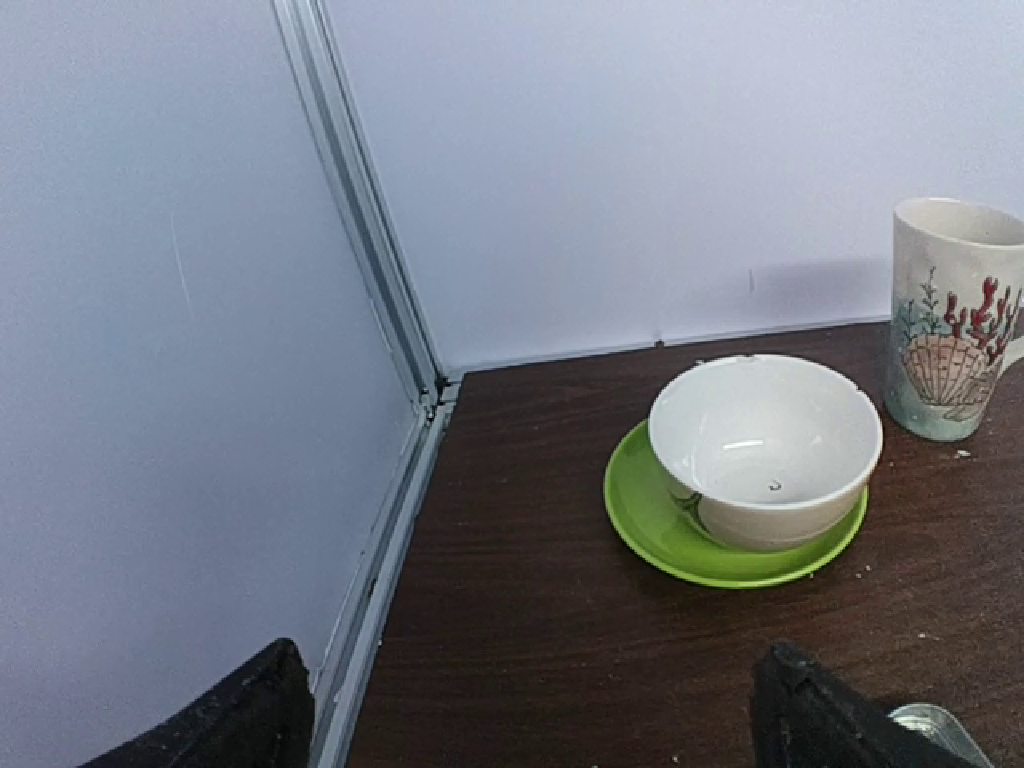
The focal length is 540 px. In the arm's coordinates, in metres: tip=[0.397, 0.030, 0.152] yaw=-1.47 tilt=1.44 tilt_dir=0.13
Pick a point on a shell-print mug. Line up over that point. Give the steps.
Shell-print mug: pixel (957, 252)
Spot straight below the gripper: below the picture
Error right in the picture: about 0.228 m
Error up in the picture: about 0.171 m
Picture right, in the arm's axes = (cos(yaw), sin(yaw)) = (cos(-1.47), sin(-1.47)) = (0.101, -0.995)
Picture up, in the arm's axes = (-sin(yaw), cos(yaw)) = (0.995, 0.101)
Move = error right * picture right + error up * picture up = 0.228 * (0.101, -0.995) + 0.171 * (0.995, 0.101) = (0.193, -0.210) m
Goal = tip + move = (0.397, 0.030) + (0.193, -0.210) = (0.590, -0.180) m
Length of the move = sqrt(0.193^2 + (-0.210)^2) = 0.285 m
Lined up before the move (within 0.02 m)? 0.285 >= 0.02, so no
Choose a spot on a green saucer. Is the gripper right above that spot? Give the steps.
Green saucer: pixel (648, 520)
Spot straight below the gripper: below the picture
Error right in the picture: about 0.040 m
Error up in the picture: about 0.155 m
Picture right, in the arm's axes = (cos(yaw), sin(yaw)) = (cos(-1.47), sin(-1.47)) = (0.101, -0.995)
Picture up, in the arm's axes = (-sin(yaw), cos(yaw)) = (0.995, 0.101)
Move = error right * picture right + error up * picture up = 0.040 * (0.101, -0.995) + 0.155 * (0.995, 0.101) = (0.158, -0.024) m
Goal = tip + move = (0.397, 0.030) + (0.158, -0.024) = (0.555, 0.006) m
Length of the move = sqrt(0.158^2 + (-0.024)^2) = 0.160 m
Lined up (within 0.02 m)? 0.160 >= 0.02, so no
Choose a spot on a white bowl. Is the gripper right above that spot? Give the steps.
White bowl: pixel (765, 440)
Spot straight below the gripper: below the picture
Error right in the picture: about 0.116 m
Error up in the picture: about 0.183 m
Picture right, in the arm's axes = (cos(yaw), sin(yaw)) = (cos(-1.47), sin(-1.47)) = (0.101, -0.995)
Picture up, in the arm's axes = (-sin(yaw), cos(yaw)) = (0.995, 0.101)
Move = error right * picture right + error up * picture up = 0.116 * (0.101, -0.995) + 0.183 * (0.995, 0.101) = (0.194, -0.097) m
Goal = tip + move = (0.397, 0.030) + (0.194, -0.097) = (0.591, -0.067) m
Length of the move = sqrt(0.194^2 + (-0.097)^2) = 0.217 m
Lined up (within 0.02 m)? 0.217 >= 0.02, so no
